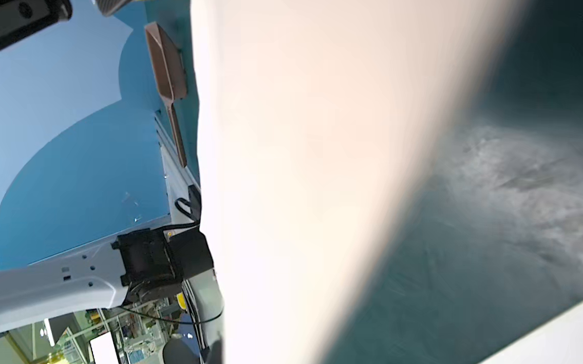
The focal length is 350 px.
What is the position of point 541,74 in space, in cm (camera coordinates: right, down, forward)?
(7.6, -3.2, 12.6)

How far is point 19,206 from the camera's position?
2.020ft

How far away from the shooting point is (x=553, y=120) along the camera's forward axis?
0.127m

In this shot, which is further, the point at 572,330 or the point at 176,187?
the point at 176,187

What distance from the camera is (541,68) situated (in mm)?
125

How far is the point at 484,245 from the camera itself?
0.160 metres

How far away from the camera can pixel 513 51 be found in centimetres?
13.0

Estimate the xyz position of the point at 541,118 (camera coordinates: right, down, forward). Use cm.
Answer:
(7.9, -1.9, 13.0)

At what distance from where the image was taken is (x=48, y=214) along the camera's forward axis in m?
0.662

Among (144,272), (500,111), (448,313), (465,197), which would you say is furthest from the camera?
(144,272)

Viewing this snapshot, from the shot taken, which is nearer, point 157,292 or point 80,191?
point 157,292

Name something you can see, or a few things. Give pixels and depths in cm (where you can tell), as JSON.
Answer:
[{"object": "paper", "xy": [318, 92]}, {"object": "brown scoop", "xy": [168, 65], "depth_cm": 41.3}]

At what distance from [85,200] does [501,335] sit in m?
0.757

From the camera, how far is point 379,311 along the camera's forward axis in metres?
0.233

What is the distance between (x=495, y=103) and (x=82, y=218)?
2.641ft

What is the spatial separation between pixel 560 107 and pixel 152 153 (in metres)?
0.718

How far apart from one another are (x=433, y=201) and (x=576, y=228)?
0.164 feet

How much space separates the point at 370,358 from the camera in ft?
0.846
